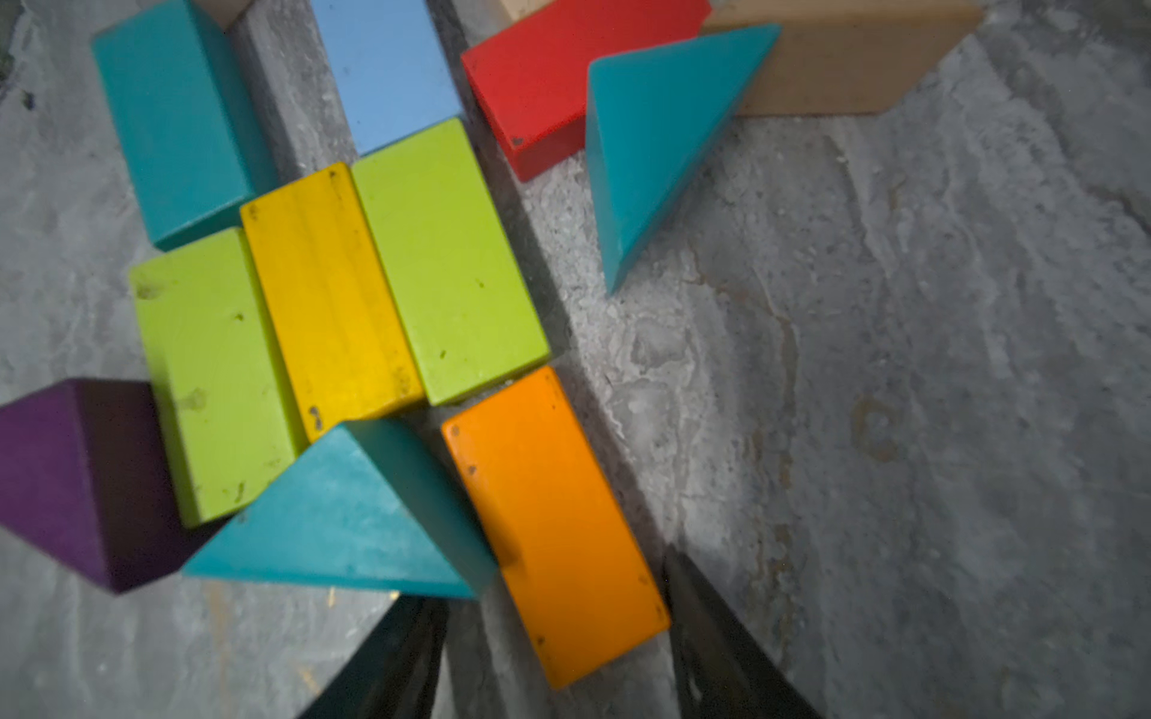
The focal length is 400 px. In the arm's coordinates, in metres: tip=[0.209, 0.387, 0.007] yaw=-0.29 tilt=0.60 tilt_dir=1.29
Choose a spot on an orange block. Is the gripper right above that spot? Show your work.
Orange block: pixel (547, 517)
Going straight down, the gripper lands at: (560, 580)
Error right in the image ≈ -0.003 m
Error up in the image ≈ 0.016 m
Image right, in the arm's axes = (cos(yaw), sin(yaw)) = (cos(-0.29), sin(-0.29)) = (0.958, -0.286)
Image up, in the arm's axes = (-sin(yaw), cos(yaw)) = (0.286, 0.958)
Move = error right * image right + error up * image up = -0.003 * (0.958, -0.286) + 0.016 * (0.286, 0.958) = (0.002, 0.016) m
Goal = tip + move = (0.209, 0.387) + (0.002, 0.016) = (0.211, 0.403) m
Distance to move = sqrt(0.002^2 + 0.016^2) = 0.016 m
Lined up (within 0.02 m)? 0.016 < 0.02, so yes
